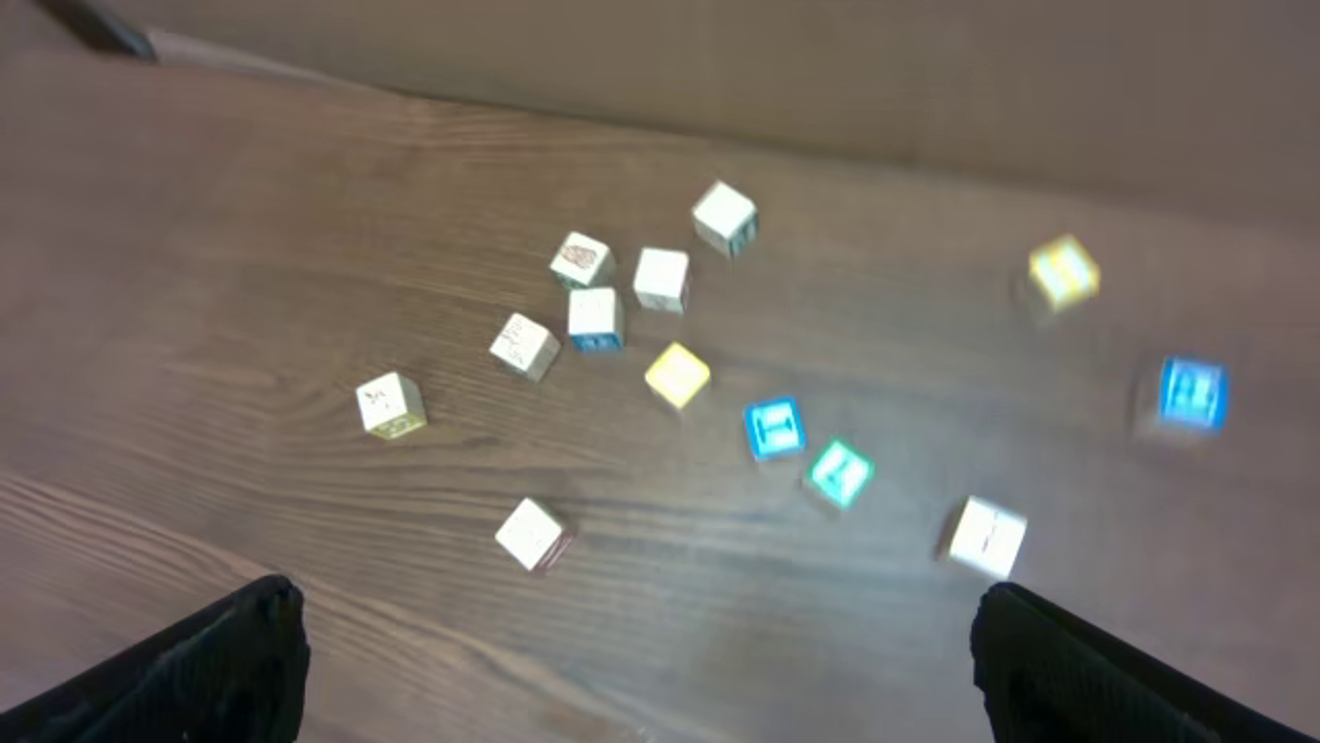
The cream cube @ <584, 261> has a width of 4 centimetres.
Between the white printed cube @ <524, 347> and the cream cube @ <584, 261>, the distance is 7 centimetres.
